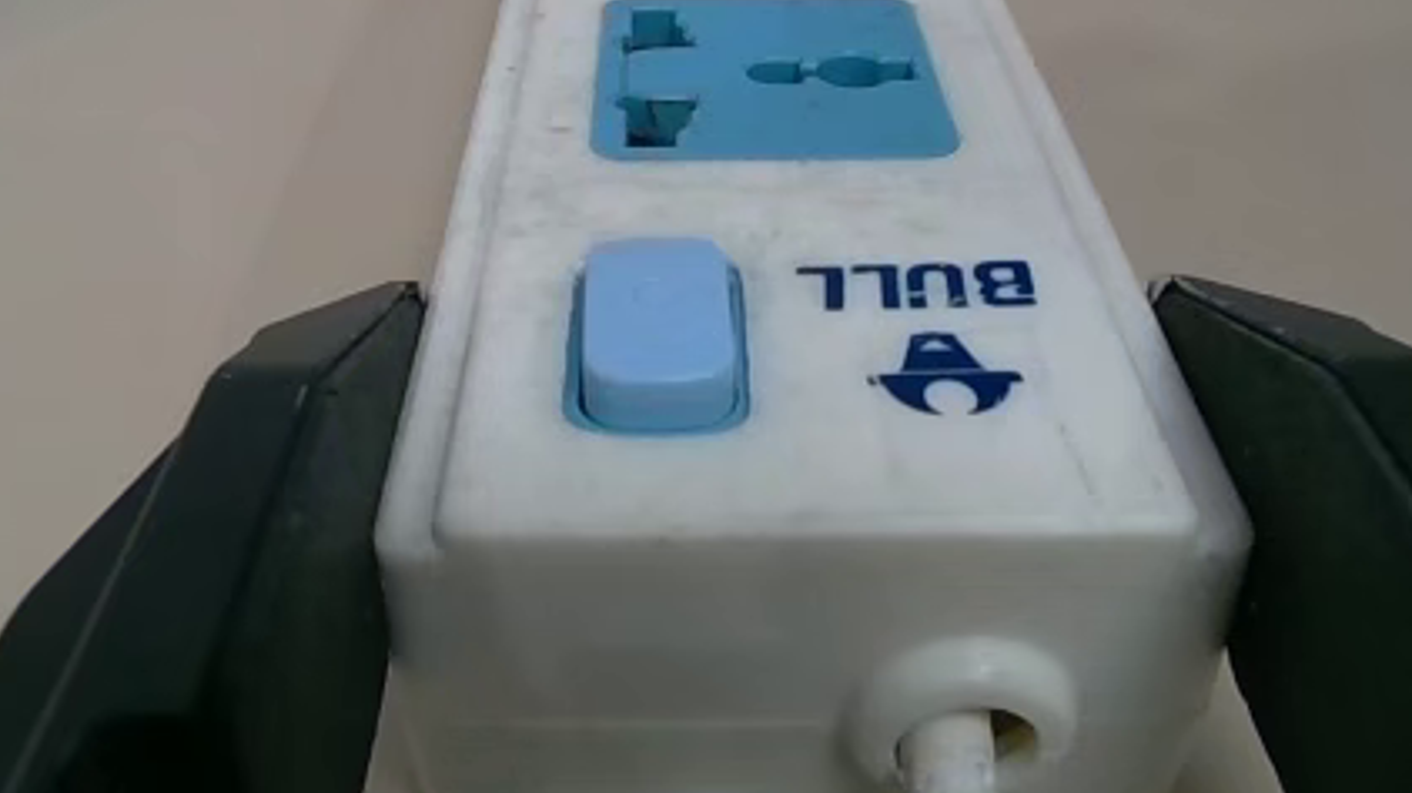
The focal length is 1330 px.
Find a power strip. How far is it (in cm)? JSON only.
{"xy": [804, 446], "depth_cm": 8.8}
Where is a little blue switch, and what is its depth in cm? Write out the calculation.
Location: (654, 346)
Endpoints: (573, 336), (741, 336)
Span in pixels = 741 - 573 = 168 px
True span ~ 1.2 cm
Distance from the camera = focal length * true span / span in pixels = 1330 * 1.2 / 168 = 9.5 cm
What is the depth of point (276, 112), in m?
0.20
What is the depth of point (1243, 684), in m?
0.09
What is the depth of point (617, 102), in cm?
12.7
